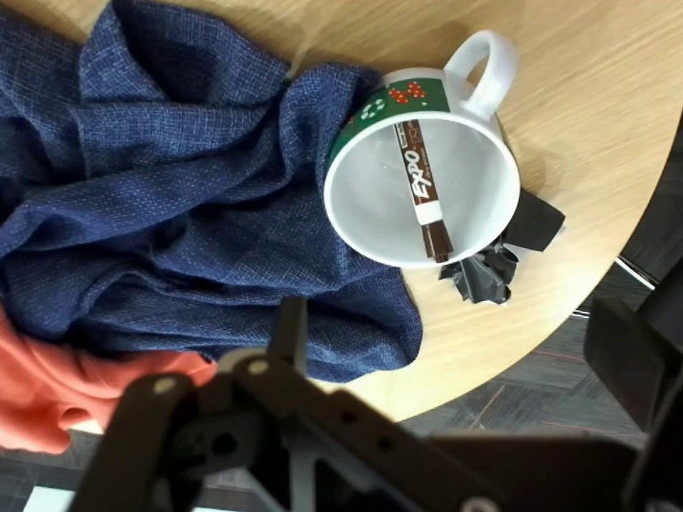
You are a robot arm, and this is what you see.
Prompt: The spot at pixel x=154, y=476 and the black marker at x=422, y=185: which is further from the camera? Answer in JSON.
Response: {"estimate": "black marker at x=422, y=185"}

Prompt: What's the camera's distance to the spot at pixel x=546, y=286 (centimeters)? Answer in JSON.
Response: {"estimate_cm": 49.8}

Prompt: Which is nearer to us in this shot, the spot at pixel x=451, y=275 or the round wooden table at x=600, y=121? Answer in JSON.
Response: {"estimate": "round wooden table at x=600, y=121"}

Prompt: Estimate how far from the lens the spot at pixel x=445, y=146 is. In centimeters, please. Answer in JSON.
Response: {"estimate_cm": 38.0}

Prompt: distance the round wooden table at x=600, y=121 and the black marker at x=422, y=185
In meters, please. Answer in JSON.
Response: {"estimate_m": 0.145}

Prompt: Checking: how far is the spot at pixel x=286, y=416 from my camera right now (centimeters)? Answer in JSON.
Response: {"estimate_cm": 9.5}

